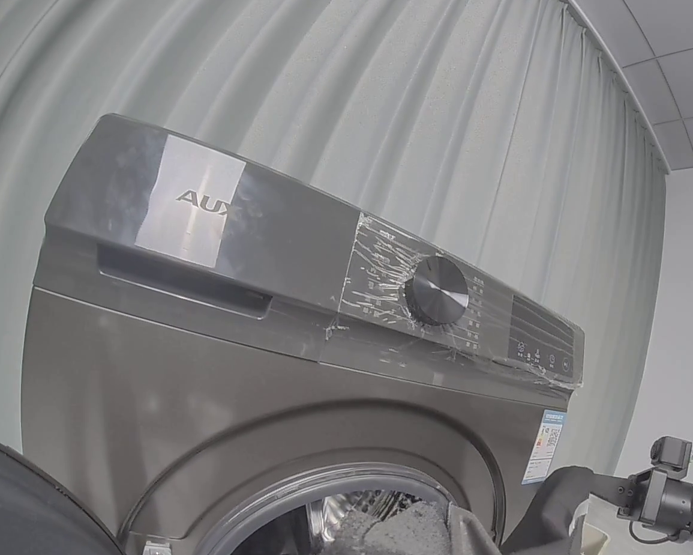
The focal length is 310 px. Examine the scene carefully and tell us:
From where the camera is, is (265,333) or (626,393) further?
(626,393)

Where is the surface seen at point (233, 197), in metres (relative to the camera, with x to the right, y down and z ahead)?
(-0.079, -0.056, 0.221)

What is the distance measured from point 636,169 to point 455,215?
72.26 inches

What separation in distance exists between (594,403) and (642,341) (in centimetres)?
84.2

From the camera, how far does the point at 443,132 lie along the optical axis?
0.959 meters

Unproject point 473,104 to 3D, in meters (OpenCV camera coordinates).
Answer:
(0.412, -0.643, 1.019)

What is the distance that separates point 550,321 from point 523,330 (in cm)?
6.3

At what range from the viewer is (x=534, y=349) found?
1.014 ft

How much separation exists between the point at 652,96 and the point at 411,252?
279.4 cm

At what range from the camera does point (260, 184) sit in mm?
232

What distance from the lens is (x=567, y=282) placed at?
1149mm

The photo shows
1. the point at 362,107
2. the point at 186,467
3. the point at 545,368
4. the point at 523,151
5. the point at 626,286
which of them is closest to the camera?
the point at 186,467

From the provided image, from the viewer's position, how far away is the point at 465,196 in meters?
0.974

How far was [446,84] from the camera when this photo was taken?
3.216 feet

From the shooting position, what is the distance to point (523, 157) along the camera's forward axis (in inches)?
42.85

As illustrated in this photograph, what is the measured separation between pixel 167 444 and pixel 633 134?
2.832 metres

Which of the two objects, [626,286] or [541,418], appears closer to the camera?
[541,418]

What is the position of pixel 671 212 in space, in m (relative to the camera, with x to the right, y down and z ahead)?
(2.635, -0.740, 1.734)

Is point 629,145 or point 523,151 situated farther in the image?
point 629,145

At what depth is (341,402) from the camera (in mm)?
239

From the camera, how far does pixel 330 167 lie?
820mm

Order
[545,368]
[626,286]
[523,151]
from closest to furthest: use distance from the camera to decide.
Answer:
[545,368] < [523,151] < [626,286]

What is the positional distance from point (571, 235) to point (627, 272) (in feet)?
2.446
